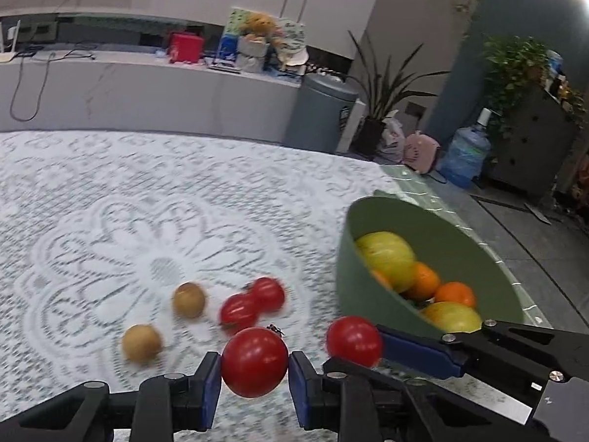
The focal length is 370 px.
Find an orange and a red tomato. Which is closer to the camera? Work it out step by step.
Orange: at (452, 292), depth ≈ 33.4 cm
Red tomato: at (255, 357), depth ≈ 14.1 cm
Depths: 14.1 < 33.4
Closer: red tomato
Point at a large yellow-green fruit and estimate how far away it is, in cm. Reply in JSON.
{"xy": [386, 252], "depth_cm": 32.7}
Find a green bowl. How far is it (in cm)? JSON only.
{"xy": [435, 241], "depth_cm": 37.6}
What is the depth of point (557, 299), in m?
1.474
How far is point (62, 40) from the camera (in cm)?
127.2
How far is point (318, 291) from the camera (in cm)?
34.9
